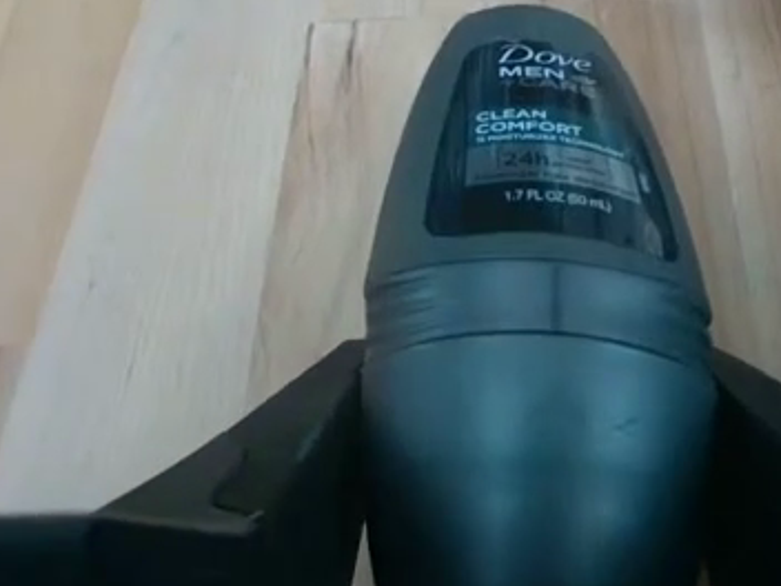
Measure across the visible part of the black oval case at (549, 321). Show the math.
Real span ≈ 4.4 cm
Opposite edges: (364, 321), (711, 321)
Apparent span = 711 − 364 = 347 px
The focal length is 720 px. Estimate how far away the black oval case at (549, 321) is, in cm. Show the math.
Depth = focal length × real span / apparent span = 720 × 4.4 / 347 = 9.1 cm
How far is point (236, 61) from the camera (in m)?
0.163
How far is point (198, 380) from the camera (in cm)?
12.7
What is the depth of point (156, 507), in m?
0.058
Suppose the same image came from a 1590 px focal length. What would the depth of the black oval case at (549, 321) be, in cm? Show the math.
Depth = focal length × real span / apparent span = 1590 × 4.4 / 347 = 20.2 cm
